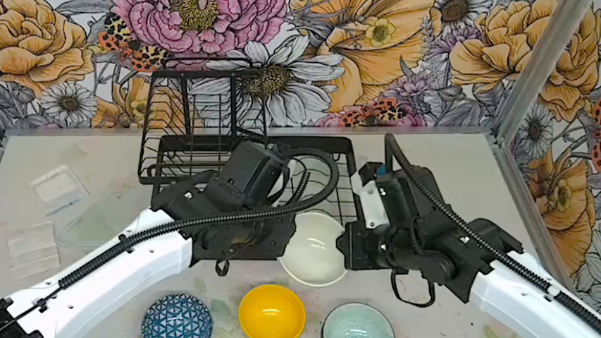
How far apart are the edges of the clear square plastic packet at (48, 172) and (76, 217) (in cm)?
13.0
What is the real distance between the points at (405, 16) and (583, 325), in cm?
72.8
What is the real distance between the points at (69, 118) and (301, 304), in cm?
71.2
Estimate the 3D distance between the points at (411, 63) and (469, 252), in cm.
69.1
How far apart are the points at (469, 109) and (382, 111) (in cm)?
20.1
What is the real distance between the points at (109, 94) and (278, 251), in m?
0.664
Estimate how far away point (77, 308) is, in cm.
47.3
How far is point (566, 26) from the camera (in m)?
1.036
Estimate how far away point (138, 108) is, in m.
1.246
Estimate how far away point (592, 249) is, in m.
0.988
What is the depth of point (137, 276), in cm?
52.1
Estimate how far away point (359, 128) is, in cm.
129.1
